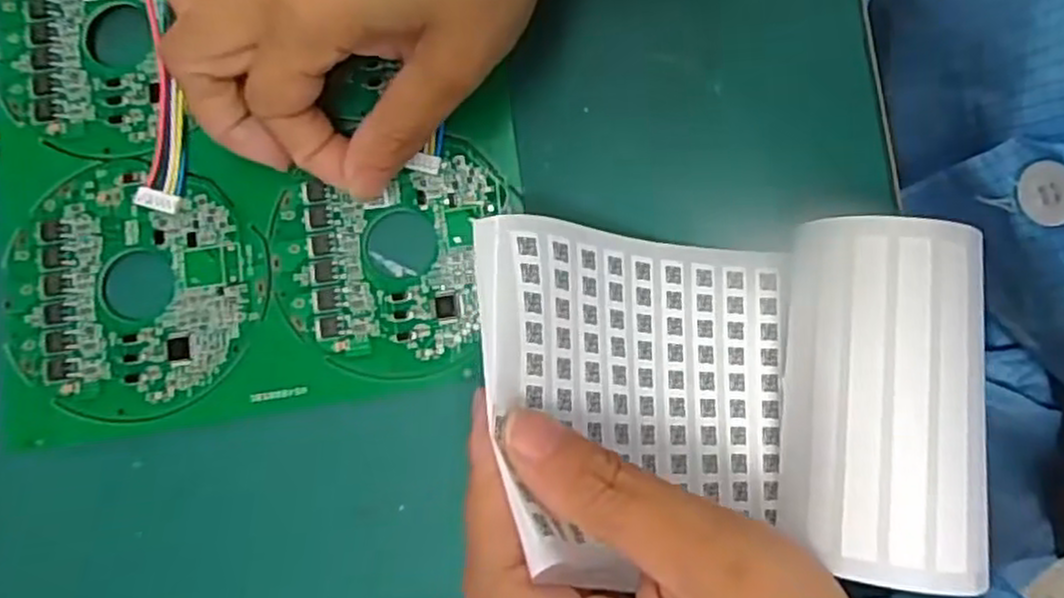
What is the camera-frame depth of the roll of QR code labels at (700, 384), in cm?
20.4
